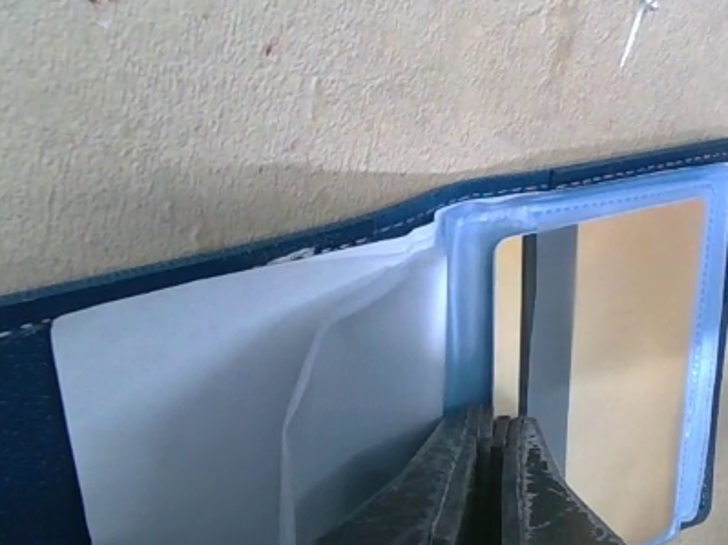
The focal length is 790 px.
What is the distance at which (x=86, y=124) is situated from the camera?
0.360ft

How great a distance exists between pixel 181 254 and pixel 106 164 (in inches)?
0.62

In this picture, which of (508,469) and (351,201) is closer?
(508,469)

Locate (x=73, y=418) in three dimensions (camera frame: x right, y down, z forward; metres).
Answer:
(-0.038, 0.020, 0.115)

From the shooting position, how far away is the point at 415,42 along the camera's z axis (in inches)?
5.03

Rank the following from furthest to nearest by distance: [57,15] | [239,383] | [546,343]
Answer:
1. [546,343]
2. [239,383]
3. [57,15]

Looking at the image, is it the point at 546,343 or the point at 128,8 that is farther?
the point at 546,343

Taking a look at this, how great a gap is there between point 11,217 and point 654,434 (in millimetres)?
137

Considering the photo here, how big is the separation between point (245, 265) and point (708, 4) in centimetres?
11.1

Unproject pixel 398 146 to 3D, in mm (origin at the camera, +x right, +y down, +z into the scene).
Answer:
(6, -20, 131)

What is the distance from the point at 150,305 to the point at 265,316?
16mm

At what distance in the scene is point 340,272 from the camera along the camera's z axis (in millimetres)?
129

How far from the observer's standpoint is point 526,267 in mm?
144

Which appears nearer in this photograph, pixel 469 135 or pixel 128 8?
pixel 128 8

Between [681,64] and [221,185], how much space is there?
3.90 inches

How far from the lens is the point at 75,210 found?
112 millimetres

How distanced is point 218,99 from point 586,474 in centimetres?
11.0

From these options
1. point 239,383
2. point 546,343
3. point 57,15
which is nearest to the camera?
point 57,15

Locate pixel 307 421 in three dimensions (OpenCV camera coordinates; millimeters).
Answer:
(-9, 24, 132)

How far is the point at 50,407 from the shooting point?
0.113 meters

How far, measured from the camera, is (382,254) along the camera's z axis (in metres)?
0.132

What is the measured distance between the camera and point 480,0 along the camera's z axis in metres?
0.131

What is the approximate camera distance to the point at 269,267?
4.86 inches
